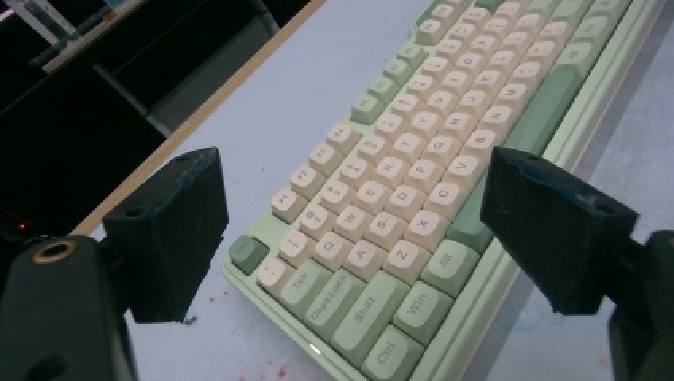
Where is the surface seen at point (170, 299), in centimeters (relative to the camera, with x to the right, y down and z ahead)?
(-3.6, 2.3, 7.4)

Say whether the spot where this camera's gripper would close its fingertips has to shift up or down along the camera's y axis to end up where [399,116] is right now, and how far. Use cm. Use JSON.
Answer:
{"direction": "up", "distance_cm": 4.3}

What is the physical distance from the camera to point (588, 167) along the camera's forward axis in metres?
0.178

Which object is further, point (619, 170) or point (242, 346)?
point (242, 346)

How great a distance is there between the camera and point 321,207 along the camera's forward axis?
19.6 centimetres

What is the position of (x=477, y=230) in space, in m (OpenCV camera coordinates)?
(0.062, 0.018, 0.153)

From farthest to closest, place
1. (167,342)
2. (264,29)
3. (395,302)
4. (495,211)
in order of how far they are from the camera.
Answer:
(264,29), (167,342), (395,302), (495,211)

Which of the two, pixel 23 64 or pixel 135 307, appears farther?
pixel 23 64

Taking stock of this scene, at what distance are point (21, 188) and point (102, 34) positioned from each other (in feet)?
2.939

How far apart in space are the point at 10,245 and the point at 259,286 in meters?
1.707

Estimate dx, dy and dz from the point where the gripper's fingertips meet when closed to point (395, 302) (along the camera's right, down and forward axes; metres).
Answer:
(0.021, 0.054, 0.044)

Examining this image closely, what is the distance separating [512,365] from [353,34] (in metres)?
0.364

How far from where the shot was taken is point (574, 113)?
0.580ft

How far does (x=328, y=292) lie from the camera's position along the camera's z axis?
16.6cm

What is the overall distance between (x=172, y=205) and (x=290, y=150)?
0.237 metres

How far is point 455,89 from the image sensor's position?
215 mm

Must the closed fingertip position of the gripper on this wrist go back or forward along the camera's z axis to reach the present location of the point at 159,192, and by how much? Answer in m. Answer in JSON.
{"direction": "back", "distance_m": 0.031}

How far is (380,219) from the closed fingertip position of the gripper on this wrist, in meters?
0.075

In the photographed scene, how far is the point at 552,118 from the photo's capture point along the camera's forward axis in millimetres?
174

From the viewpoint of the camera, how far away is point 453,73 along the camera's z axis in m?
0.222

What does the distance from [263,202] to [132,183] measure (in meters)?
0.251

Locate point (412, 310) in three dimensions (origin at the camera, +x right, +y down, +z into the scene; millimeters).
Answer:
(31, 50, 144)

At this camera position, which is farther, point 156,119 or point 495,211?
point 156,119

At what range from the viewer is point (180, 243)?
0.078m

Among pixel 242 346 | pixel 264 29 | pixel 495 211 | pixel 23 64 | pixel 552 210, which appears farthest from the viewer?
pixel 264 29

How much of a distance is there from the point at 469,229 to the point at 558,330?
5.4cm

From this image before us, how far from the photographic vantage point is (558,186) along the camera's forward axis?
0.077 m
